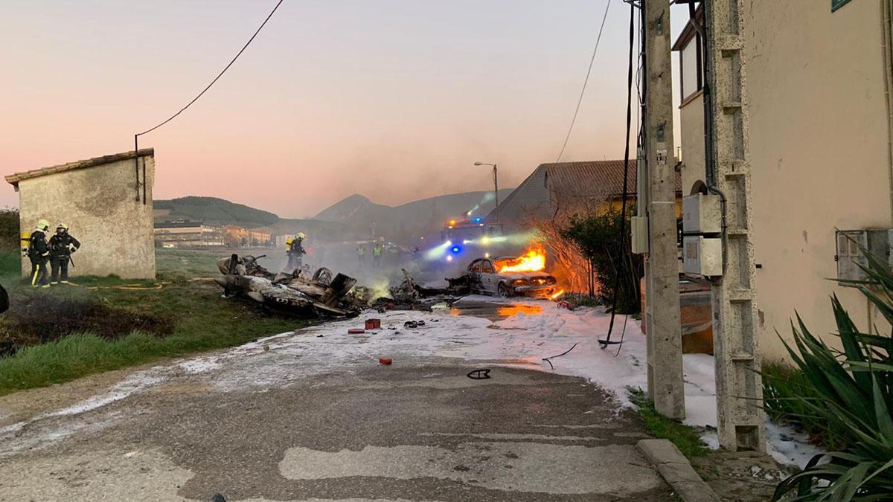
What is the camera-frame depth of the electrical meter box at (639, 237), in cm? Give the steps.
Edges: (639, 216), (640, 254)
True span across the line of sight ≈ 38.1 cm
Span in pixels = √((640 - 639)² + (254 - 216)²) = 38 px
Focal length ≈ 570 px
Distance from the camera = focal length · true span / span in pixels = 570 · 38.1 / 38 = 571.5 cm
